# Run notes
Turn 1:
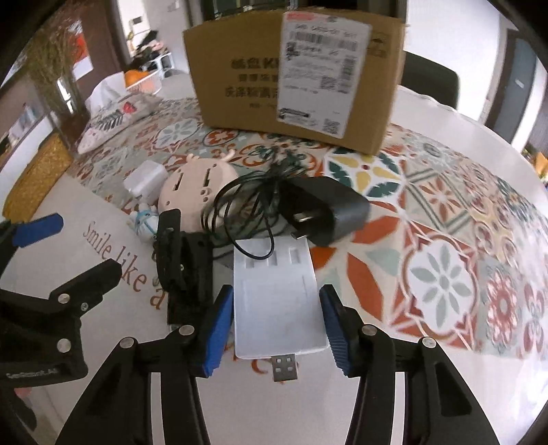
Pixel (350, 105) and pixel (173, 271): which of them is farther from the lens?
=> That's pixel (350, 105).
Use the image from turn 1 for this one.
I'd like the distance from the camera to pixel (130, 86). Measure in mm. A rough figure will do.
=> It's about 368 mm away.
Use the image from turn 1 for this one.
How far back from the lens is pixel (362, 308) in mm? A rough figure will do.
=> I'd estimate 125 mm.
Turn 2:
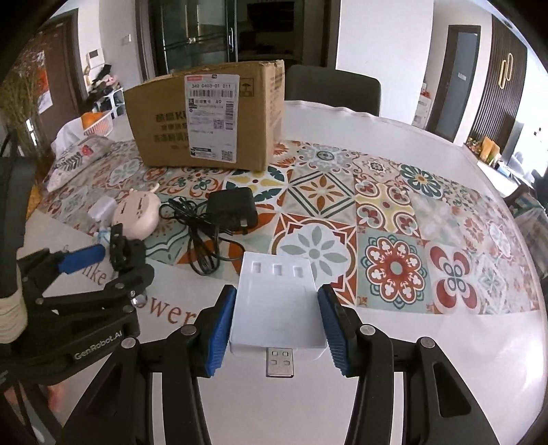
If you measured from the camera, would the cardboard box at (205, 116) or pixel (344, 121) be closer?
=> The cardboard box at (205, 116), I think.
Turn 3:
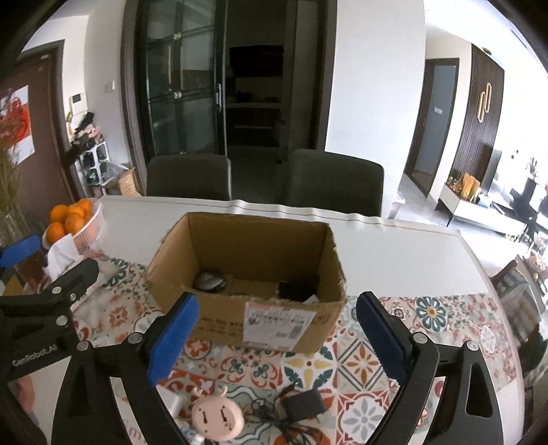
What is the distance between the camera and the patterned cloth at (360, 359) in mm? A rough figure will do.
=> It's roughly 287 mm from the lens.
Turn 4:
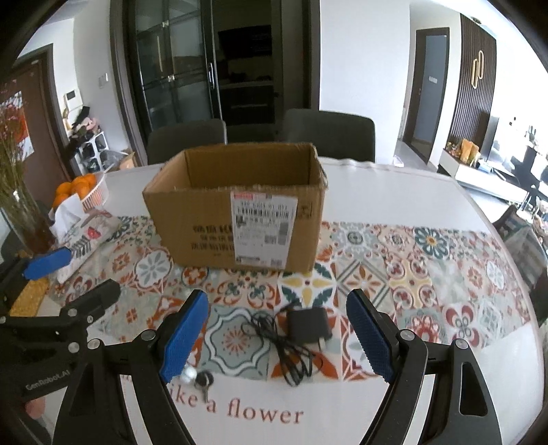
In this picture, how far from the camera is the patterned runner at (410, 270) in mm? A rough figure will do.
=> Around 318 mm.
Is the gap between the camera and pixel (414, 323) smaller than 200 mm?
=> nope
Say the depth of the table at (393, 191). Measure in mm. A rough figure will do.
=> Close to 491 mm.
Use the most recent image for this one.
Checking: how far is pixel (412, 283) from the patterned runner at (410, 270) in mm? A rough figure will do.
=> Estimated: 28 mm.
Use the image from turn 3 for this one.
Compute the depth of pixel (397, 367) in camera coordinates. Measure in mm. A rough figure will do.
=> Depth: 62 mm.
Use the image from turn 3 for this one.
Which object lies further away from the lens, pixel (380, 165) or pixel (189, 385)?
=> Pixel (380, 165), I'd say.
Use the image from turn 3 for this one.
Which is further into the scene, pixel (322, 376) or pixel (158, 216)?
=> Farther: pixel (158, 216)
